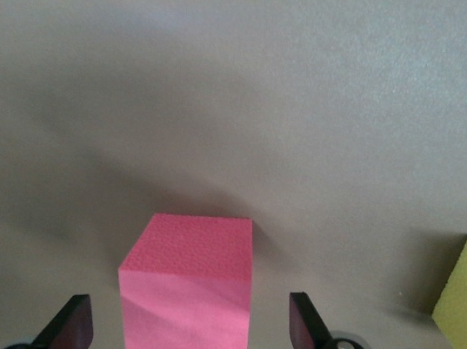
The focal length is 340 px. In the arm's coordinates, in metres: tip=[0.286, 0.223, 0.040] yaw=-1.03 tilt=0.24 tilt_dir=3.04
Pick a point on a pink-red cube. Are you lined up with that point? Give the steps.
Pink-red cube: at (188, 295)
Where the gripper would land: (191, 299)
Gap right in the image ≈ 0.001 m
Gap up in the image ≈ 0.012 m
Image right, in the arm's axes = (cos(yaw), sin(yaw)) = (cos(-1.03), sin(-1.03)) = (0.515, -0.857)
Image up, in the arm's axes = (-sin(yaw), cos(yaw)) = (0.857, 0.515)
Move = gap right × image right + gap up × image up = 0.001 × (0.515, -0.857) + 0.012 × (0.857, 0.515) = (0.011, 0.005) m
Goal = tip + move = (0.286, 0.223) + (0.011, 0.005) = (0.297, 0.228) m
Distance to move = √(0.011² + 0.005²) = 0.012 m
Lined up (within 0.02 m)? 0.012 < 0.02, so yes
